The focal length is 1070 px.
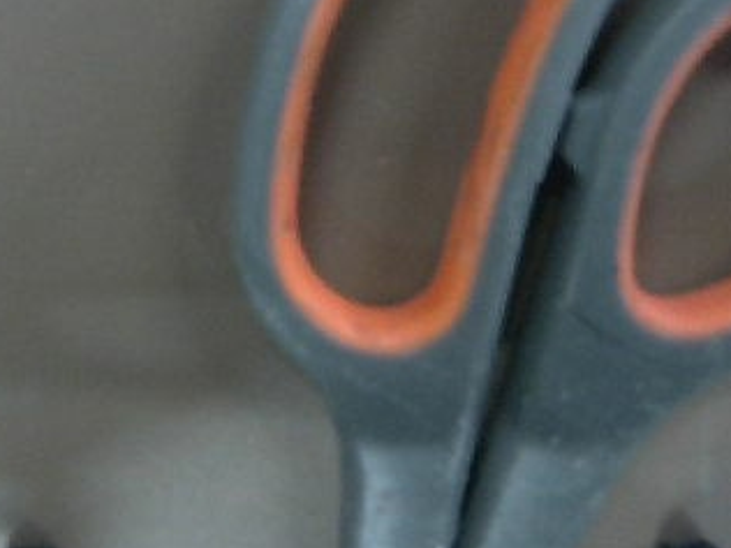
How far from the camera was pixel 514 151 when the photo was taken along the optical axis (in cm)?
11.9

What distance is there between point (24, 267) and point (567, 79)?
0.067 m

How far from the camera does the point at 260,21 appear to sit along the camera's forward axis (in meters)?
0.122

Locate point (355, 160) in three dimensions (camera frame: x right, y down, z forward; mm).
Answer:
(-1, -13, 127)

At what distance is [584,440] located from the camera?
0.422 ft

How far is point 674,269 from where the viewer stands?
0.134 metres

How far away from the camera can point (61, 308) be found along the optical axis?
0.129 meters

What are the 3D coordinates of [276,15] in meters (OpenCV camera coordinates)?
(-0.010, -0.029, 0.119)

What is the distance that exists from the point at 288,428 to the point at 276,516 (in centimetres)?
1.2

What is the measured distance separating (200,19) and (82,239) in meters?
0.030

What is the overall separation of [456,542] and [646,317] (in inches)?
1.39

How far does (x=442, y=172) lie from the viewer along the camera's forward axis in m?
0.128

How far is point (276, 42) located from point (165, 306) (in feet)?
0.115

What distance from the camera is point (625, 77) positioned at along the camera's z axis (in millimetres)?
118

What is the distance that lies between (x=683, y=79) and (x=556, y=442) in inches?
1.71

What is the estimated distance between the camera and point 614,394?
0.417 ft

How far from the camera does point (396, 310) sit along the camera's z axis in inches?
5.00

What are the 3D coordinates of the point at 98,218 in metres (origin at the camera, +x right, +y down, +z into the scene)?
(-0.032, -0.007, 0.127)
